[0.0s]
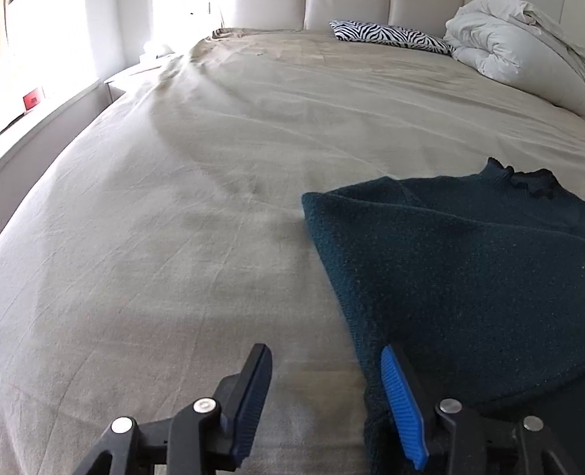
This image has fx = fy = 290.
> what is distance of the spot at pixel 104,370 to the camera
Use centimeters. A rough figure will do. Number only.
12
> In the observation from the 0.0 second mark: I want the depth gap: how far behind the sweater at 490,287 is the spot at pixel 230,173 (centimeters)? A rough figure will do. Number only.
11
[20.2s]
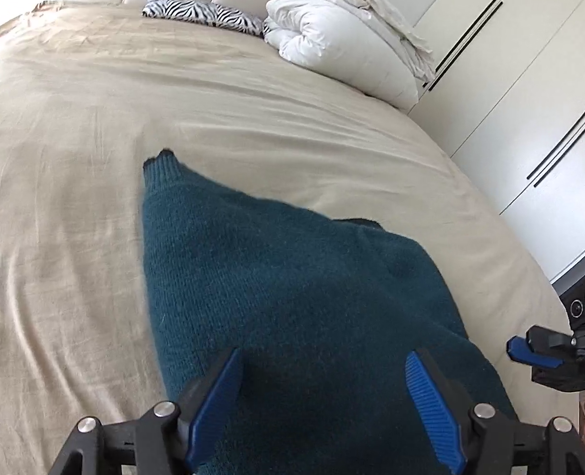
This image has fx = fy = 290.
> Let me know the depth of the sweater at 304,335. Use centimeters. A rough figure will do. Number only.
15
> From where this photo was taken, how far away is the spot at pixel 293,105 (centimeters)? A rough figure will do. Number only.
53
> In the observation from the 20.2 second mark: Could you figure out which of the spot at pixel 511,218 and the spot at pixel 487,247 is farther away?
spot at pixel 511,218
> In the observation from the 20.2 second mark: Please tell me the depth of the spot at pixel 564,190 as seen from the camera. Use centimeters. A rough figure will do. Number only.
106
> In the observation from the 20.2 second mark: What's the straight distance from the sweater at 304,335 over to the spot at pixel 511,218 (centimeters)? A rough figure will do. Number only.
173
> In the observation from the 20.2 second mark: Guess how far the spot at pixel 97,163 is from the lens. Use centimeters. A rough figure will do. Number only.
21
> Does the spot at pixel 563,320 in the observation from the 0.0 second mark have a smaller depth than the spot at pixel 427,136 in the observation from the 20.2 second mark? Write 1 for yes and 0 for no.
1
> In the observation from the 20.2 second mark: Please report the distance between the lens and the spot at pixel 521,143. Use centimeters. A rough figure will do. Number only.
126
